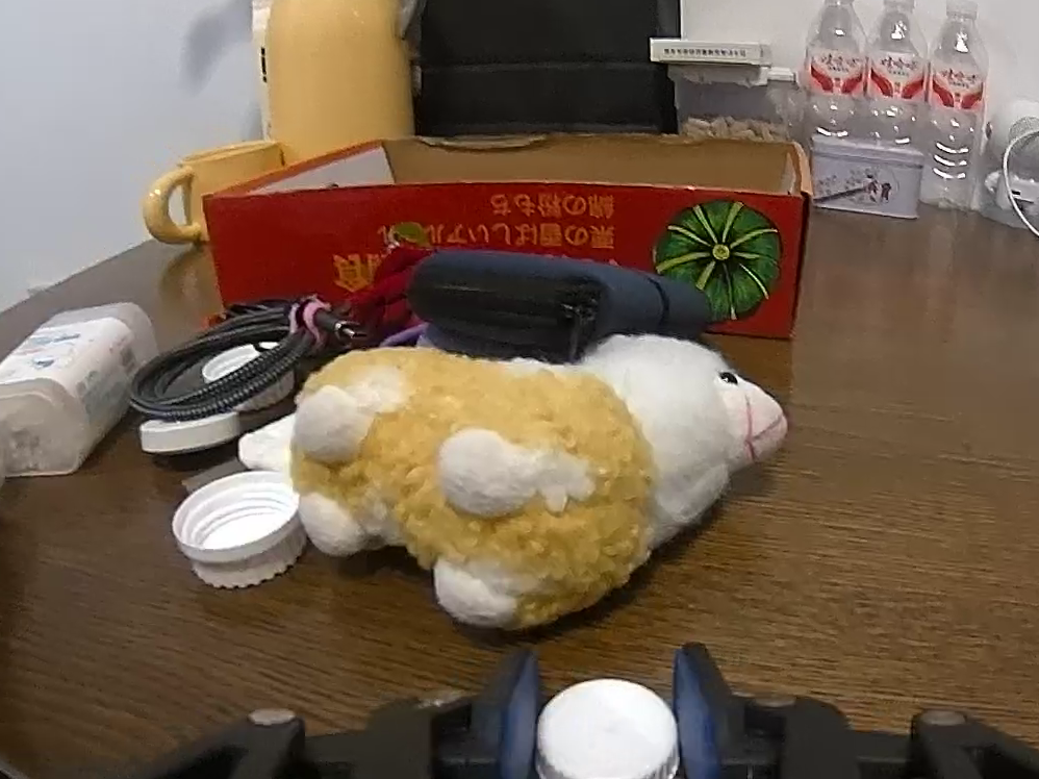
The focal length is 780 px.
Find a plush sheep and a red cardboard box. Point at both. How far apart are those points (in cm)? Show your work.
Plush sheep: pixel (532, 481), depth: about 15.7 cm
Red cardboard box: pixel (711, 214), depth: about 32.9 cm
Gap in the image plane: about 13.5 cm
Depth gap = 32.9 - 15.7 = 17.2 cm
Distance = sqrt(gap in the image plane^2 + depth gap^2) = sqrt(13.5^2 + 17.2^2) = 21.9 cm
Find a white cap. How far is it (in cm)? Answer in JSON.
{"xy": [607, 745], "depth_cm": 12.6}
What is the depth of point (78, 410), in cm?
24.9
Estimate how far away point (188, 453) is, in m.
0.267
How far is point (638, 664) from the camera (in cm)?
17.8
